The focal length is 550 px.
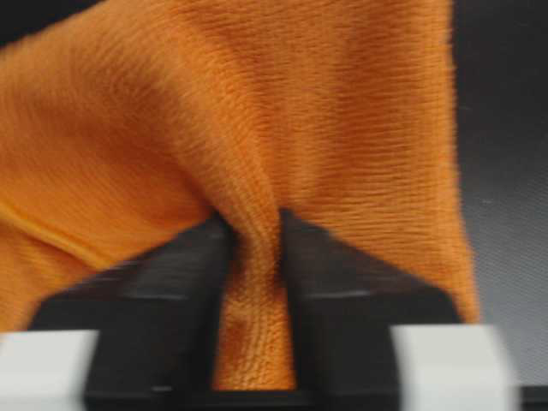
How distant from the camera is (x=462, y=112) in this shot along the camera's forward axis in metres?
0.140

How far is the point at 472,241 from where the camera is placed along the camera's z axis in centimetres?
14.8

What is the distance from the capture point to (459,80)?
0.454 ft

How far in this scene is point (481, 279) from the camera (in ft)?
0.495

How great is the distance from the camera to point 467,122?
141 millimetres
